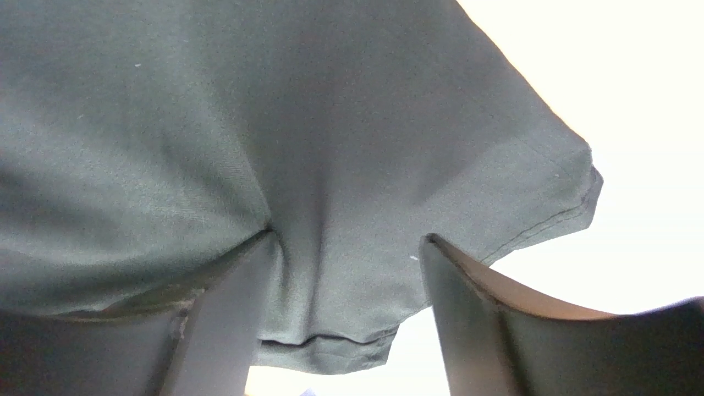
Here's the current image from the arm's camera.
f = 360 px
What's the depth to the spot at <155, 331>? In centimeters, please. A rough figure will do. 6
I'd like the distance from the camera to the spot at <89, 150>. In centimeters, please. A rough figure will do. 10
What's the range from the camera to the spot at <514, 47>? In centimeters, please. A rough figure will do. 12
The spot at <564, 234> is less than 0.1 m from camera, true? No.
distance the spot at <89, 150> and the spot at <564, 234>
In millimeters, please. 228
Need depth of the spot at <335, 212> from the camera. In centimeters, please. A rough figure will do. 15
